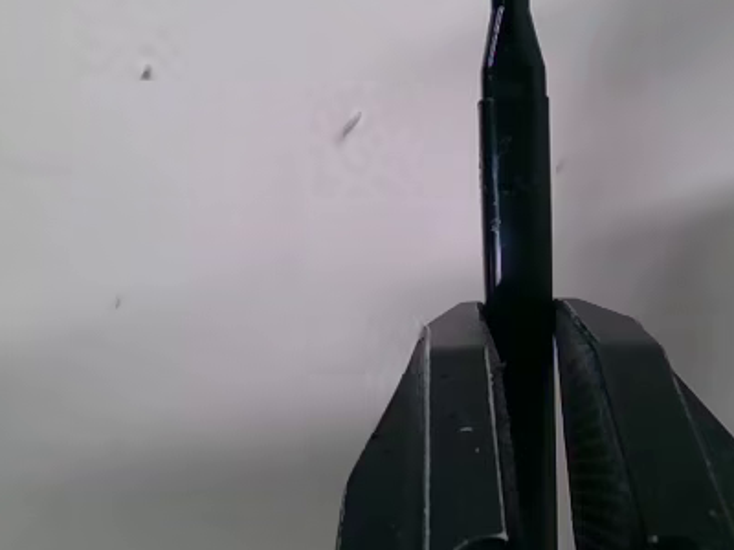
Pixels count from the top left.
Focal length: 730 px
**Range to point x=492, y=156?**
9.1 cm

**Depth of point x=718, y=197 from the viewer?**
12.3 cm

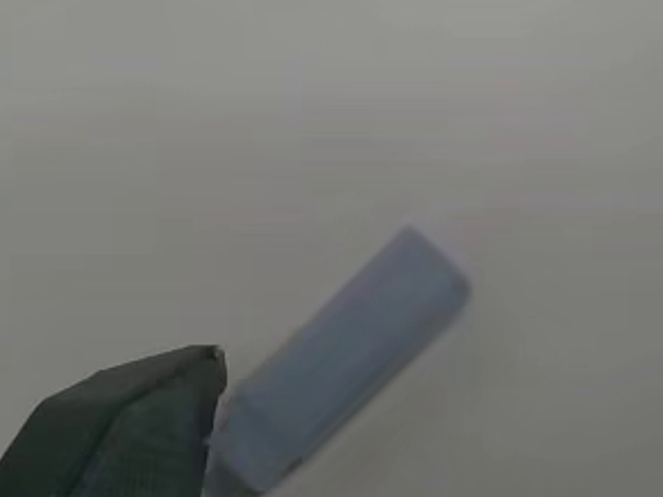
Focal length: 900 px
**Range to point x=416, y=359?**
10.1 cm

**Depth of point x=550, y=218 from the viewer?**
10.3 cm

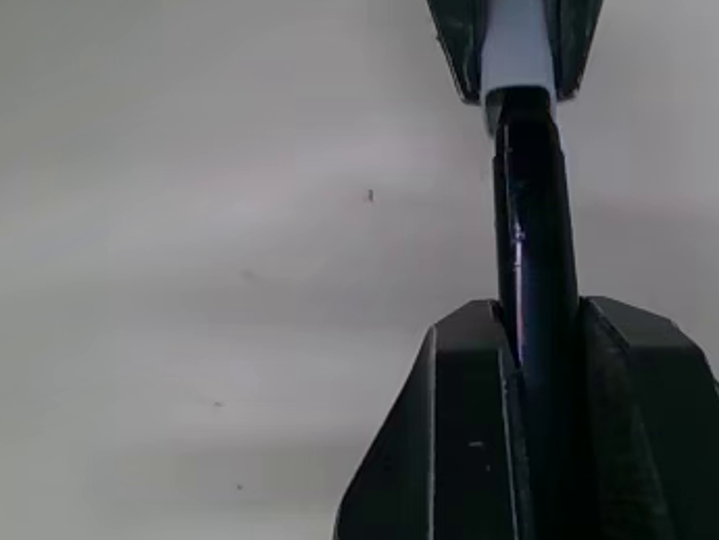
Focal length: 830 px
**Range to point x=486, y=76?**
10.9 cm

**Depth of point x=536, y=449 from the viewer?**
8.1 cm

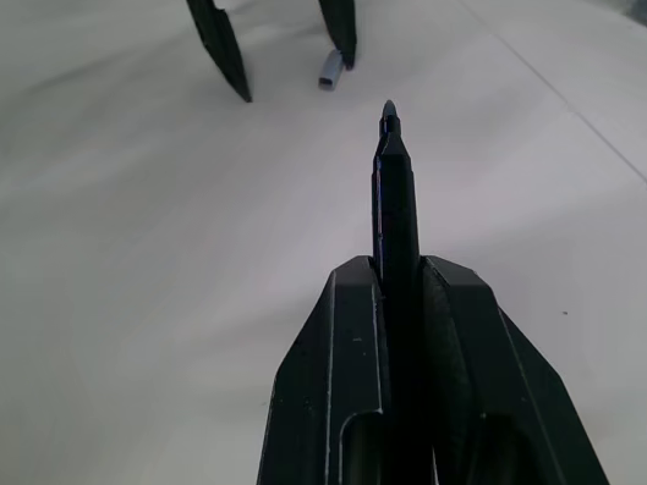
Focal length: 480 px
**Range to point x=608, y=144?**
31.2 cm

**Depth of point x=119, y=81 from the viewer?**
31.3 cm

